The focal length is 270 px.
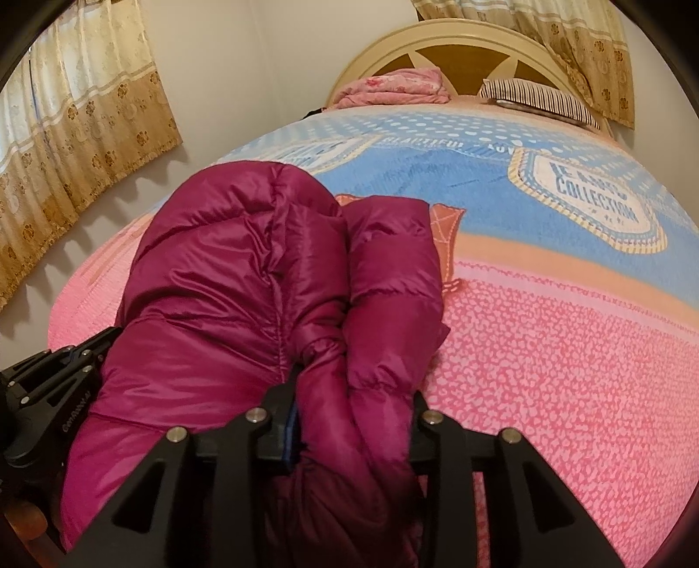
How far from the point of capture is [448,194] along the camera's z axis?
0.282 meters

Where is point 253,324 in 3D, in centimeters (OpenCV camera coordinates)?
(-4.1, 1.2, 12.1)

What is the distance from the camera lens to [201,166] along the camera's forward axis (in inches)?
55.62

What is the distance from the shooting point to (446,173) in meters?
0.322

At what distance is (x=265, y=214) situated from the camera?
13.2cm

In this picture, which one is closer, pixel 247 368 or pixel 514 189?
pixel 247 368

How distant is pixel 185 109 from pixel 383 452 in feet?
6.157

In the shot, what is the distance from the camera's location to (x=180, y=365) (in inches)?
4.03

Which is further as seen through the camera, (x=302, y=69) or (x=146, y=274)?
(x=302, y=69)

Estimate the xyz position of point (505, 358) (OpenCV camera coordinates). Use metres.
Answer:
(0.099, 0.036, 0.137)

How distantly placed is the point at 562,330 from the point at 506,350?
0.050 metres

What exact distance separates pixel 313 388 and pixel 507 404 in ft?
0.351

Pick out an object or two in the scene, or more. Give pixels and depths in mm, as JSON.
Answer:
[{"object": "folded sleeve", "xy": [393, 271], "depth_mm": 114}, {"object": "jacket", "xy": [245, 288], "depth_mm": 120}]

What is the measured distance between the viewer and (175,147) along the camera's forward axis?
119.5cm

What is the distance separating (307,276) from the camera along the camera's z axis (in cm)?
11.5

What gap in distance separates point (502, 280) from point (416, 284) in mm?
116

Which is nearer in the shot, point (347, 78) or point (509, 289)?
point (509, 289)

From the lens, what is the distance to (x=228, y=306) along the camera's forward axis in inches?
4.68
